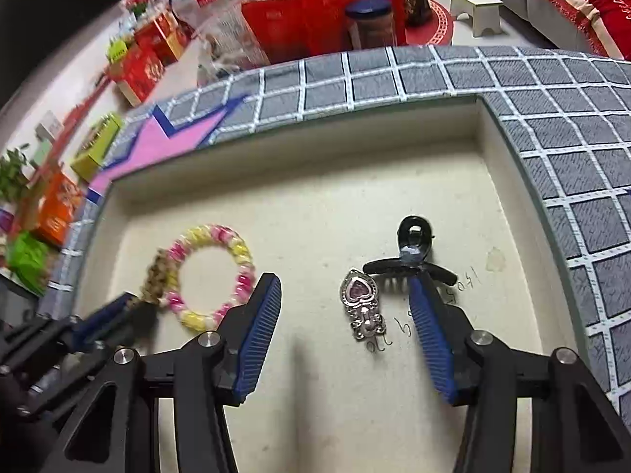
If I'm looking through this camera, how far away is the silver charm? A rough figure will do.
Answer: The silver charm has a depth from the camera of 5 inches.
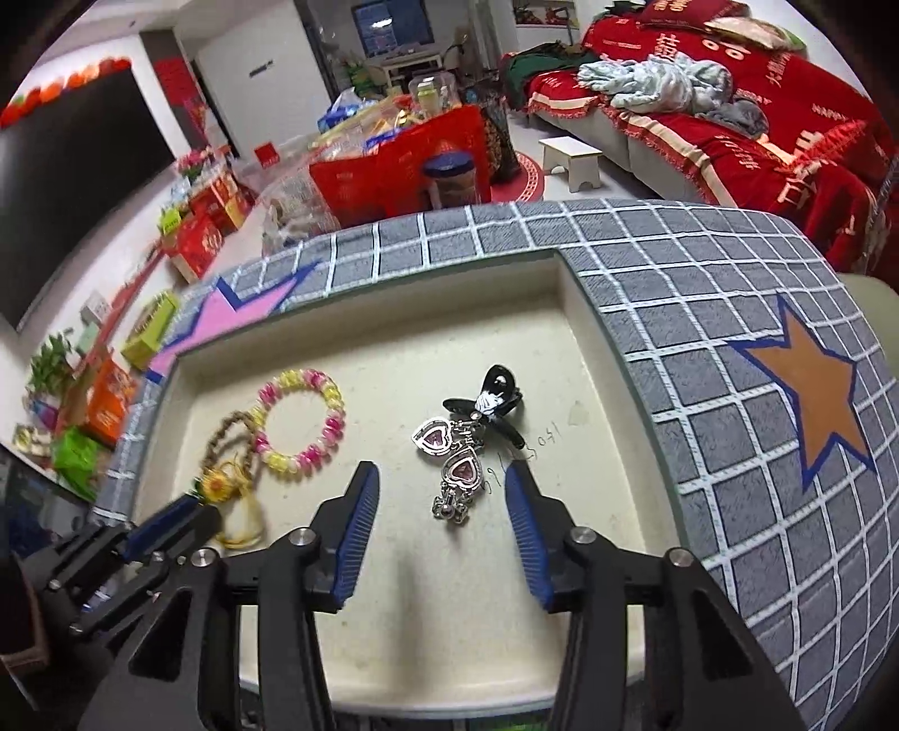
If I'm looking through this camera, how far away is the grey checked cloth? A rough figure will do.
Answer: The grey checked cloth has a depth from the camera of 8 inches.
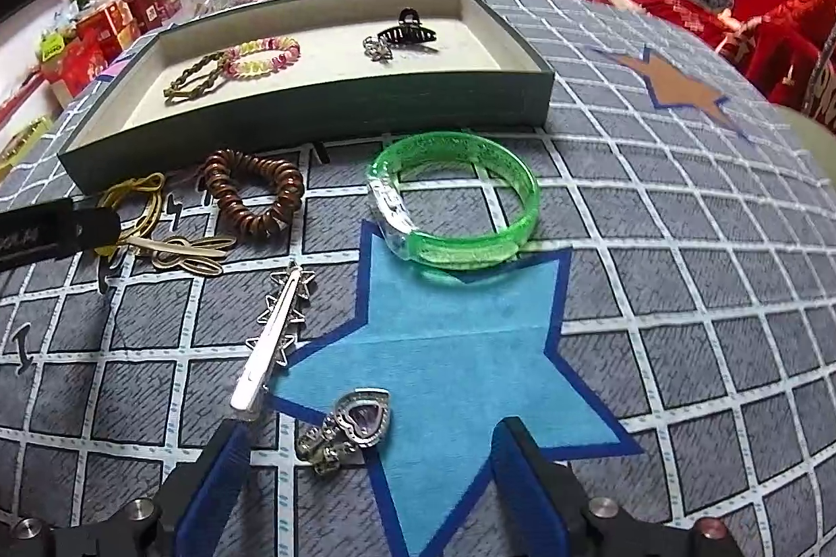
If I'm looking through this camera, how far away is the blue star at 464,353? A rough figure will do.
Answer: The blue star at 464,353 has a depth from the camera of 5 inches.
